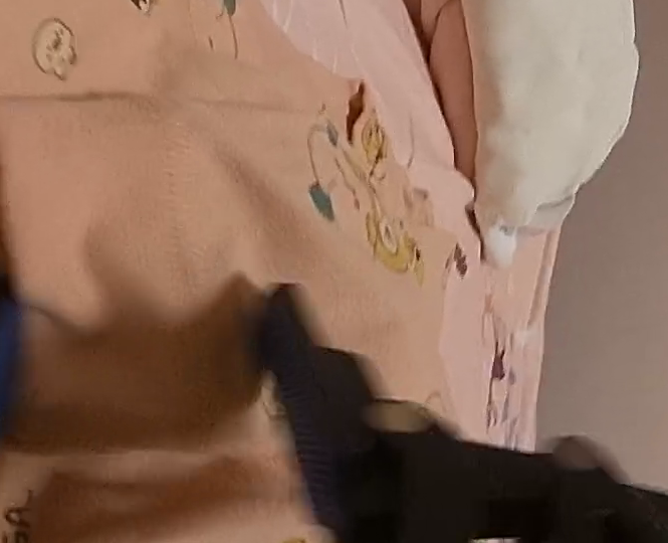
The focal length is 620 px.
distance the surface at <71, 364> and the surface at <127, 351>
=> 1.1 cm
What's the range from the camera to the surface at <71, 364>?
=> 11.0 cm
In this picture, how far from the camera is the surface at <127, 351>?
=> 11.7 cm
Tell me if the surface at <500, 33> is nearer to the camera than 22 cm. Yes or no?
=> no
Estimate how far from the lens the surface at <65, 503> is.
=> 10.6 cm
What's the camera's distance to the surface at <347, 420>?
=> 8.8 cm
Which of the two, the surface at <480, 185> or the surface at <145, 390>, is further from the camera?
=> the surface at <480, 185>
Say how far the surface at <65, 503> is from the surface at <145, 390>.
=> 2.8 cm
